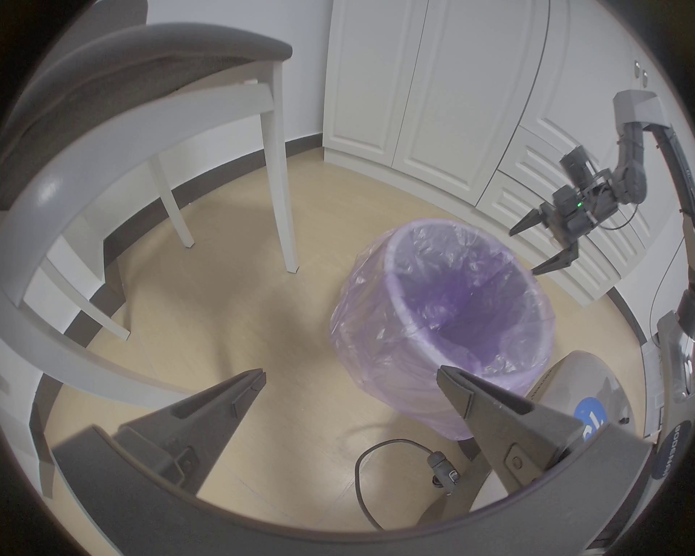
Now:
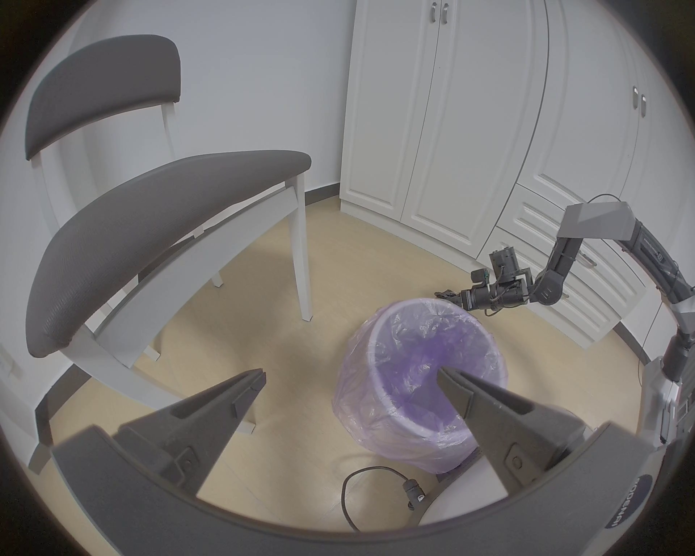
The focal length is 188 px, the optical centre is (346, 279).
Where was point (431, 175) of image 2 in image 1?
[426, 114]
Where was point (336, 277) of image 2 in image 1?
[323, 224]
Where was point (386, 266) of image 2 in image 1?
[379, 212]
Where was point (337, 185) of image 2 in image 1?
[319, 134]
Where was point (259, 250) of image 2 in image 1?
[234, 204]
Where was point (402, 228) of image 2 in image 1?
[394, 174]
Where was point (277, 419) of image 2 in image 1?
[265, 392]
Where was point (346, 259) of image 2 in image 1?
[333, 206]
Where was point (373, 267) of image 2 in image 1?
[365, 213]
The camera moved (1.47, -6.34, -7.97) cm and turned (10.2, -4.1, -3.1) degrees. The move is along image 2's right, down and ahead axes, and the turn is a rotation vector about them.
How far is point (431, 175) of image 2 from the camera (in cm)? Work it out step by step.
In image 1: (426, 114)
Lens distortion: too large to triangulate
Depth by eye ~ 67.1 cm
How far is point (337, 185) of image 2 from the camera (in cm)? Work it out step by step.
In image 1: (319, 134)
Lens distortion: too large to triangulate
Depth by eye ~ 125.3 cm
